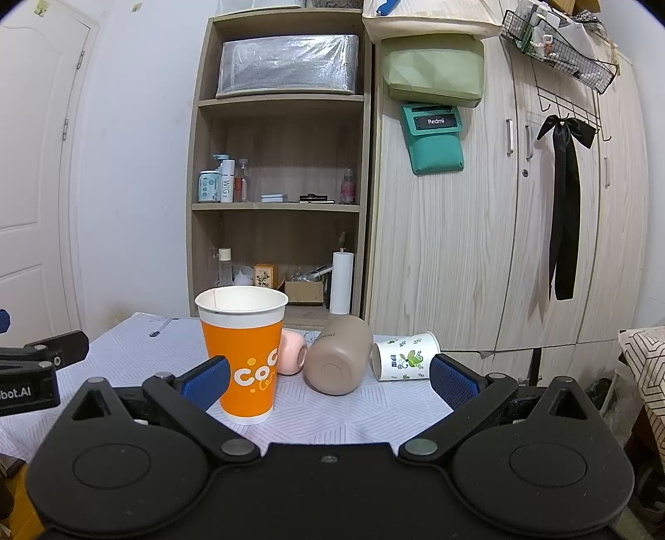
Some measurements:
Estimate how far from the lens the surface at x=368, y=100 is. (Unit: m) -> About 0.682 metres from the camera.
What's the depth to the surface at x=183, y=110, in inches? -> I'd say 39.3 inches.
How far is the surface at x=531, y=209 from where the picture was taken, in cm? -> Maybe 67.6 centimetres.
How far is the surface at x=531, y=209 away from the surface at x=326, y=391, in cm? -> Somewhere around 71.4 centimetres.
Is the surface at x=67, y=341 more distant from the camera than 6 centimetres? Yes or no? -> yes
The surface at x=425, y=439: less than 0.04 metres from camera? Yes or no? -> no
